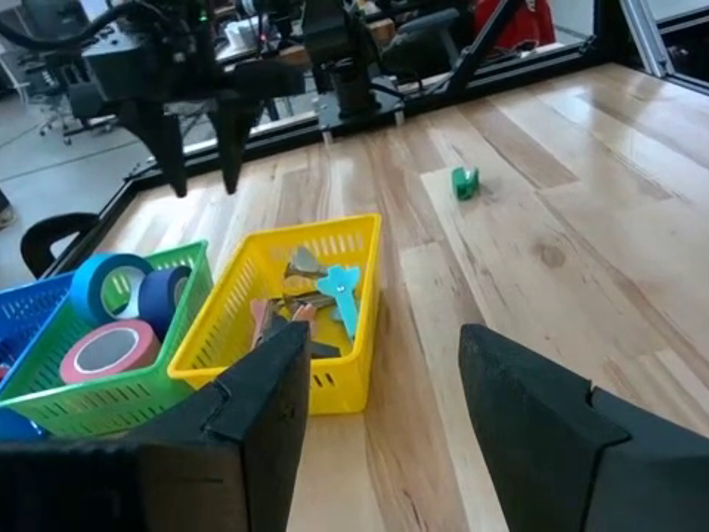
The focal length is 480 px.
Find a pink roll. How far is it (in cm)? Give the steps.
Position in the image: (115, 349)
Edge pixels: (61, 362), (156, 337)
Size in the image = sqrt((156 - 61)**2 + (362 - 337)**2) = 98 px
Real size ~ 6.4 cm
Depth = focal length * real size / size in the image = 480 * 6.4 / 98 = 31.3 cm
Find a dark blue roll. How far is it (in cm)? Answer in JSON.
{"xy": [166, 281], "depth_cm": 35.4}
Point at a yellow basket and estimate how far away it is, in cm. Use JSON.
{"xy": [343, 241], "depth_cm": 37.8}
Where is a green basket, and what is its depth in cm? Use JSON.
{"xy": [99, 407], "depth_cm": 29.4}
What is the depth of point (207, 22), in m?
0.364
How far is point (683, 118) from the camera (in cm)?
48.5
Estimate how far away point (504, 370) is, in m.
0.083
